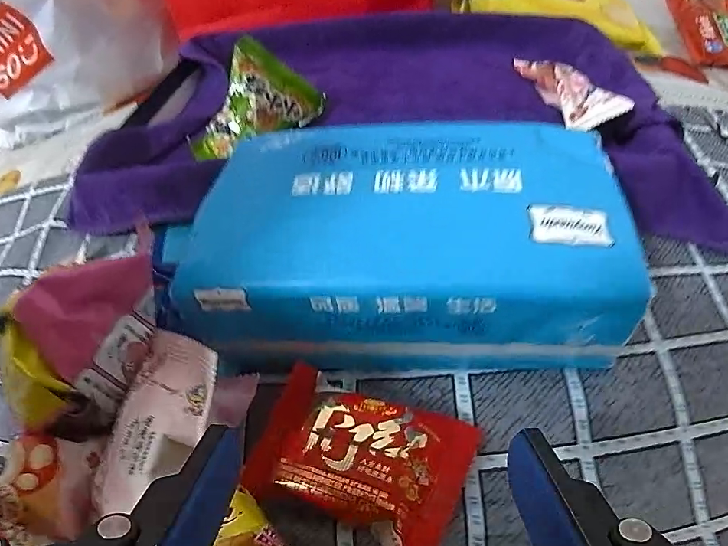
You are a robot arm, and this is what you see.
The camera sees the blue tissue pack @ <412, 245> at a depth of 13.9 centimetres.
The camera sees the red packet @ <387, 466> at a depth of 13.5 centimetres.
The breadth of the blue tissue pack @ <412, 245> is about 9.2 centimetres.
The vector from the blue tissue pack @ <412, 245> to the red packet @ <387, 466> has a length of 6.6 centimetres.
